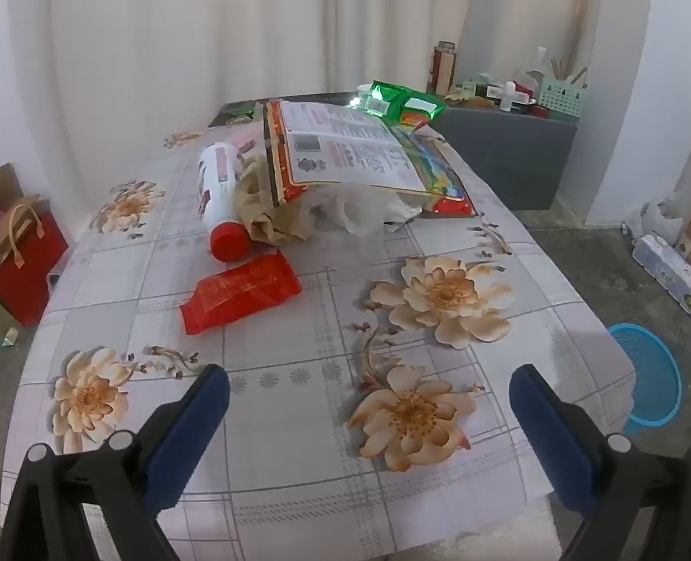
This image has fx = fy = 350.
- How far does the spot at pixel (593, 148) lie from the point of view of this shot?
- Roughly 104.8 cm from the viewpoint.
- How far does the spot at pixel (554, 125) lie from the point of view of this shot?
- Roughly 99.1 cm from the viewpoint.
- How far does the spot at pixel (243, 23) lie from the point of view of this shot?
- Roughly 79.1 cm from the viewpoint.
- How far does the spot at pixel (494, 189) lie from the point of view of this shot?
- Roughly 119.3 cm from the viewpoint.
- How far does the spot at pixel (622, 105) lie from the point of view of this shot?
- Roughly 83.6 cm from the viewpoint.
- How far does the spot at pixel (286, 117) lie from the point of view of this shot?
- Roughly 35.7 cm from the viewpoint.
